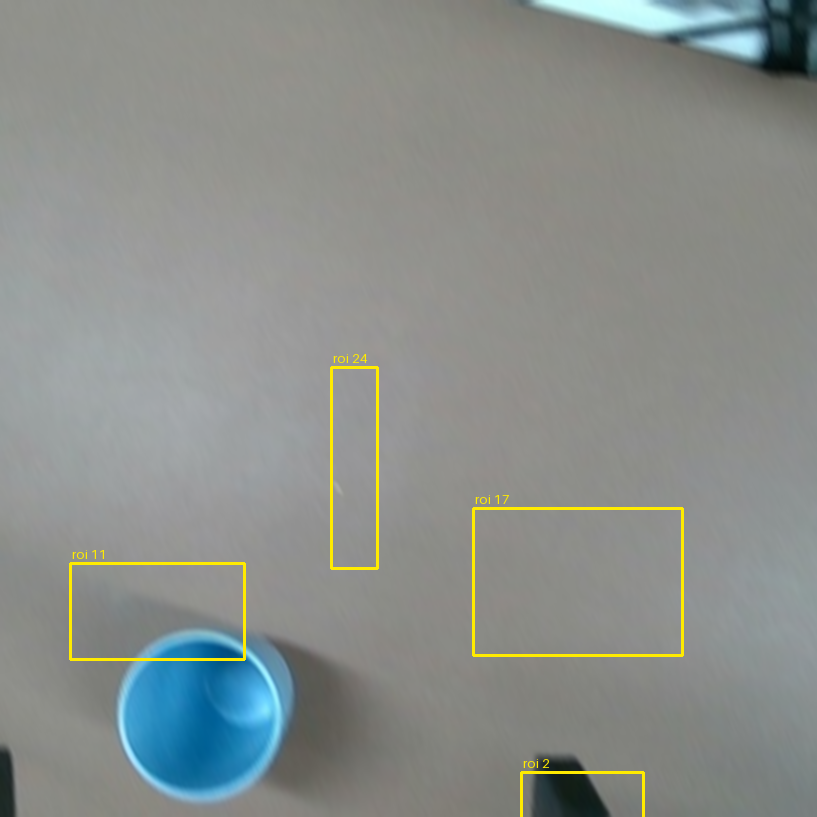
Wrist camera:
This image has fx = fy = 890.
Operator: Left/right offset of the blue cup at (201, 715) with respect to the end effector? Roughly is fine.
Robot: Left: 64 mm
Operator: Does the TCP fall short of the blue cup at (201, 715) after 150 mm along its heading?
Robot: Yes
